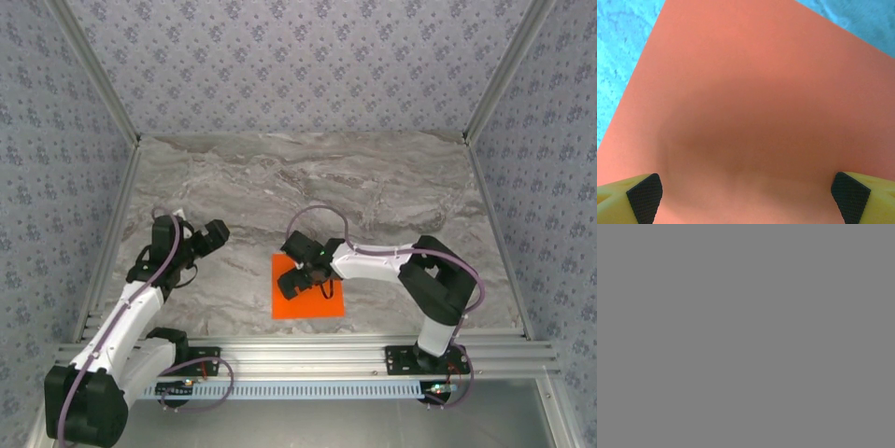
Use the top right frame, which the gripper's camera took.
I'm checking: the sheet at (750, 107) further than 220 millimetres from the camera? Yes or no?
no

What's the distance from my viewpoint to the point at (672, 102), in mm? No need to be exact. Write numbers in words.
ninety-seven millimetres

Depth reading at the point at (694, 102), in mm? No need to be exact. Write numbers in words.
ninety-six millimetres

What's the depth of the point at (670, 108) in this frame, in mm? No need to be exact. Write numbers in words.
ninety-eight millimetres

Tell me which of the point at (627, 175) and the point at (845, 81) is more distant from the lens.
the point at (627, 175)

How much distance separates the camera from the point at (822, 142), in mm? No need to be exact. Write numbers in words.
ninety-one millimetres

